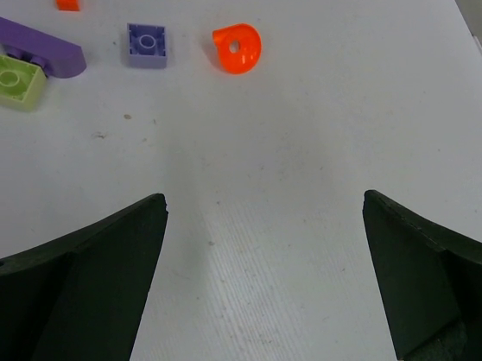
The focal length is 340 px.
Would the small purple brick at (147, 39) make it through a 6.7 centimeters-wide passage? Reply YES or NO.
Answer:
YES
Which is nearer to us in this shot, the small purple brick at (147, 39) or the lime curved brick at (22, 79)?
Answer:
The lime curved brick, by the look of it.
